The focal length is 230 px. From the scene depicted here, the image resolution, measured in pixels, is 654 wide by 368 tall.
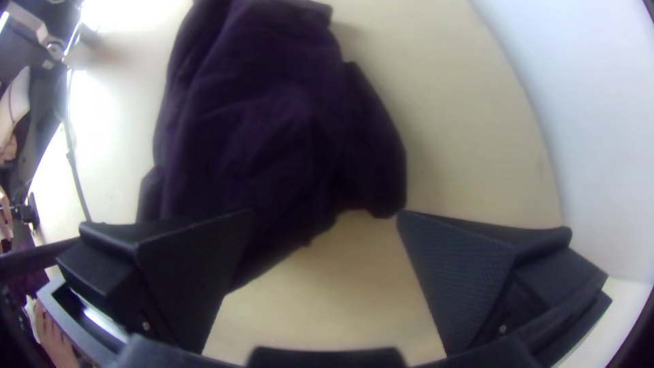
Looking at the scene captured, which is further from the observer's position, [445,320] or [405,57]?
[405,57]

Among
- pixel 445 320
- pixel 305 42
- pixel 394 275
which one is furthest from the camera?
pixel 394 275

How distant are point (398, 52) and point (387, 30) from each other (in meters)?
0.037

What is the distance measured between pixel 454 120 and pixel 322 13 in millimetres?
225

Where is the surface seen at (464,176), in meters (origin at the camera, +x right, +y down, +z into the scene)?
(0.188, 0.028, 0.282)

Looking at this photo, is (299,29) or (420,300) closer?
(299,29)

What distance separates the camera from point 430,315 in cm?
26.2

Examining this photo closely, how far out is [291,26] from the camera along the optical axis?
0.707 feet

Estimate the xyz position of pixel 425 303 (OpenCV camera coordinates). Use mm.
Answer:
(139, 209, 263)

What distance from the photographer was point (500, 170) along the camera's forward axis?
11.48 inches

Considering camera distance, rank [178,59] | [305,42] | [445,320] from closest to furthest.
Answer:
[445,320] → [178,59] → [305,42]

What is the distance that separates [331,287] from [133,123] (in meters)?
0.342

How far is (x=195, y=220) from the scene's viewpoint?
6.6cm

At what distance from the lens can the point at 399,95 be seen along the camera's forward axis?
281 mm

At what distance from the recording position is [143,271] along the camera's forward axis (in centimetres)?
3.7

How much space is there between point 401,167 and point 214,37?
225mm

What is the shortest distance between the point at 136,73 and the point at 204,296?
0.347 m

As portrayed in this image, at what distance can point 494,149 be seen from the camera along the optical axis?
0.961 ft

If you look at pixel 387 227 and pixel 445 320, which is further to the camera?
pixel 387 227

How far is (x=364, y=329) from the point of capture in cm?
25.0

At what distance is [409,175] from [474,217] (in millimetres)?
128

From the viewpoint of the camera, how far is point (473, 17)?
1.030 feet

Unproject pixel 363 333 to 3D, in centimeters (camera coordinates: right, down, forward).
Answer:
(4.9, 24.2, 24.9)
